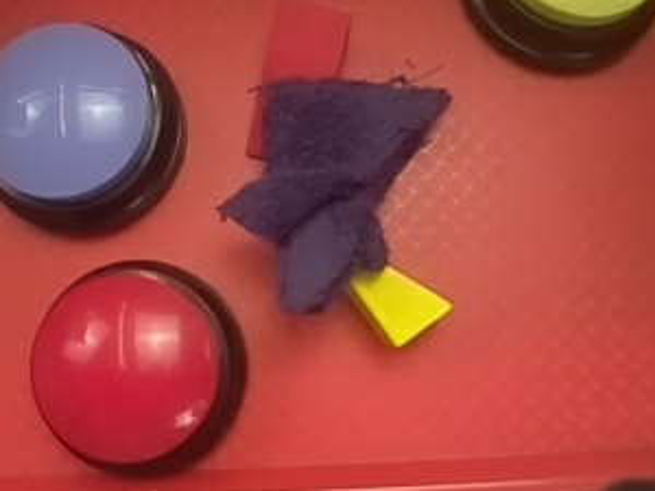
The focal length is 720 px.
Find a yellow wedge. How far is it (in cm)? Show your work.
Pixel: (400, 308)
Edges: (380, 274), (422, 329)
Apparent span = √((422 - 380)² + (329 - 274)²) = 69 px
Physical span ≈ 2.6 cm
Distance = focal length · physical span / apparent span = 720 · 2.6 / 69 = 27.1 cm
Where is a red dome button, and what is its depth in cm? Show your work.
Pixel: (127, 367)
Edges: (31, 367), (243, 367)
Apparent span = 243 - 31 = 212 px
Physical span ≈ 8.0 cm
Distance = focal length · physical span / apparent span = 720 · 8.0 / 212 = 27.2 cm
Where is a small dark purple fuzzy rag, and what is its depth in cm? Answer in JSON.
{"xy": [332, 188], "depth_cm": 25.2}
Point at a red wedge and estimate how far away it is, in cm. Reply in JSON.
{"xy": [302, 44], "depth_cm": 28.7}
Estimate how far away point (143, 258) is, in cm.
29.8
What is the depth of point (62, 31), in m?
0.28
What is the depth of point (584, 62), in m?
0.30
